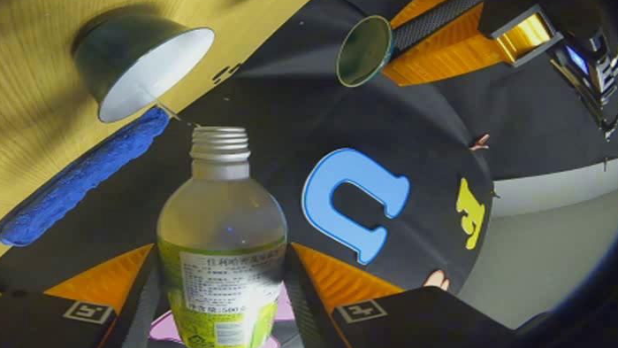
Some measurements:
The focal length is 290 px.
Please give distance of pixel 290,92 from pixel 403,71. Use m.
Just about 0.452 meters.

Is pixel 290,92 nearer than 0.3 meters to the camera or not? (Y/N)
N.

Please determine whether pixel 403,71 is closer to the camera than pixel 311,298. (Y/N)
N.

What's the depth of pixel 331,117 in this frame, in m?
I'd say 0.567 meters.

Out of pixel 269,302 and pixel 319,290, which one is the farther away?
Pixel 269,302 is the more distant one.

